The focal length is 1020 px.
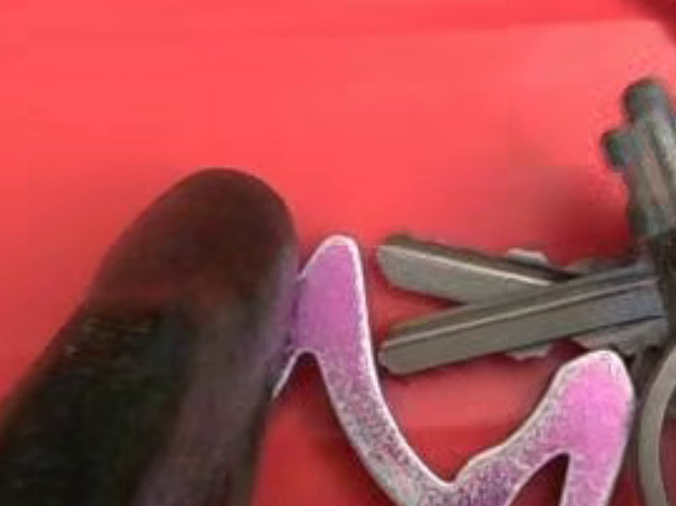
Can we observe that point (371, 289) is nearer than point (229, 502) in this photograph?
No

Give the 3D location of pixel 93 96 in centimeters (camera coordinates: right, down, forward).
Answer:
(-2.7, -1.8, 11.9)

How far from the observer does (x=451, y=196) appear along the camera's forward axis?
11.3 cm

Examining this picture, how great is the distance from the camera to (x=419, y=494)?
0.335 feet

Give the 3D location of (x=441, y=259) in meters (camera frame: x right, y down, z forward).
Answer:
(0.011, 0.000, 0.106)

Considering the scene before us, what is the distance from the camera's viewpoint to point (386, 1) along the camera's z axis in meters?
0.118

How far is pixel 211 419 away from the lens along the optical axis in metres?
0.071

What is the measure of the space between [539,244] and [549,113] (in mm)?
15

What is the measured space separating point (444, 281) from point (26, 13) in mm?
58

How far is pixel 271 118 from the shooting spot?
0.117 metres

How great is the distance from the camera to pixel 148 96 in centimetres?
11.8

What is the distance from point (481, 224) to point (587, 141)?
16 millimetres

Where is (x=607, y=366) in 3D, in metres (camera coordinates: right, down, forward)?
(0.027, 0.011, 0.100)

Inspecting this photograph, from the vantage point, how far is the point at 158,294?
75 mm

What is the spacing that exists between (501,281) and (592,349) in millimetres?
12

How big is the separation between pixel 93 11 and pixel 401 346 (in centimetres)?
5.4

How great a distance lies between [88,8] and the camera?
12.1 centimetres

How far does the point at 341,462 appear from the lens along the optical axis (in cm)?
10.8

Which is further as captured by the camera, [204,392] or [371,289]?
[371,289]
